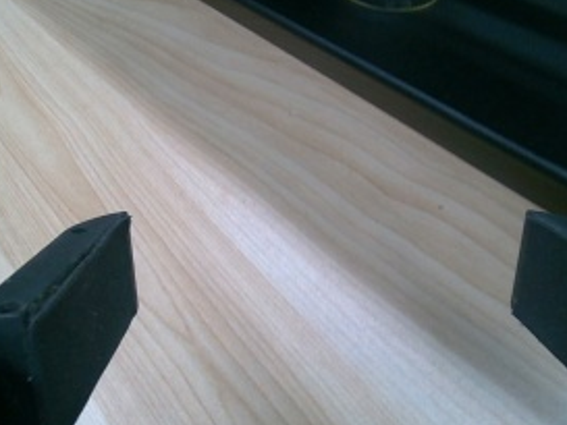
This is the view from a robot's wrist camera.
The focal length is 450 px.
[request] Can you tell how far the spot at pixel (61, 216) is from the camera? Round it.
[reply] Approx. 0.20 metres
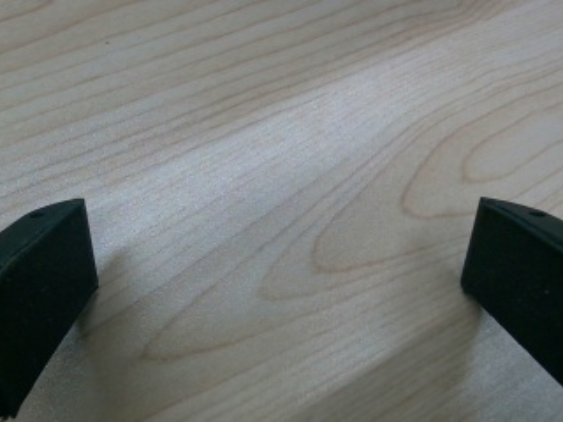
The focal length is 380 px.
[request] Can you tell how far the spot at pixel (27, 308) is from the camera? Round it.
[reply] Approx. 0.06 metres
